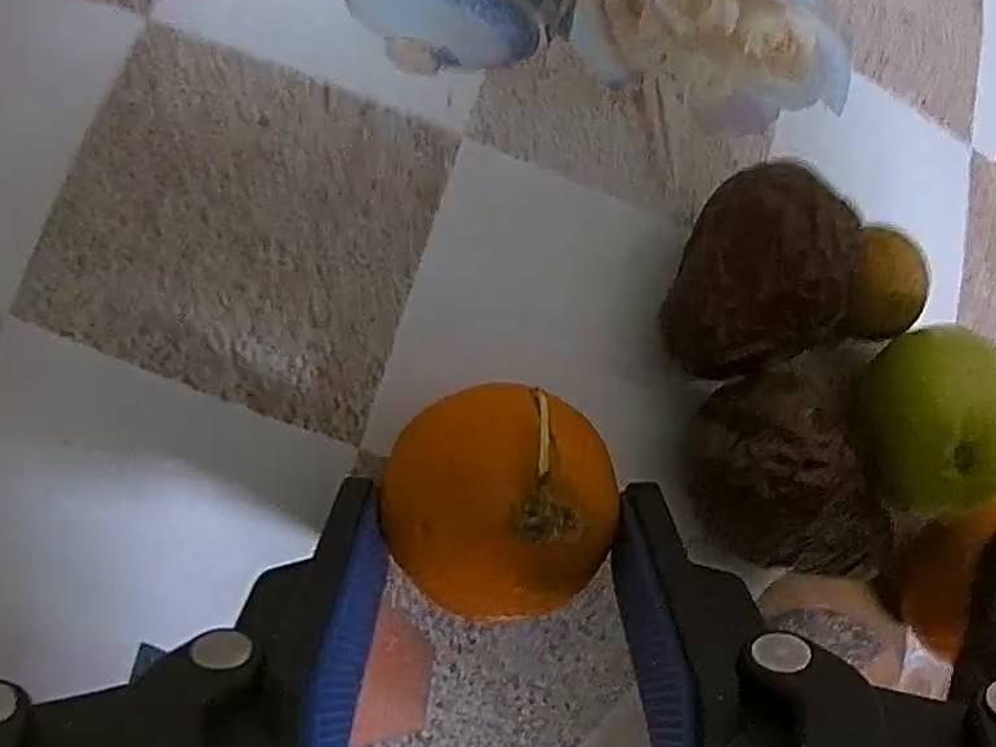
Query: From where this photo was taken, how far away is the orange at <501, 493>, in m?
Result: 0.10
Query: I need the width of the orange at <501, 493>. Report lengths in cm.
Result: 3
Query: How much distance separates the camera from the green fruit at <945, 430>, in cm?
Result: 13
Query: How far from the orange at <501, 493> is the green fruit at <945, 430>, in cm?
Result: 8
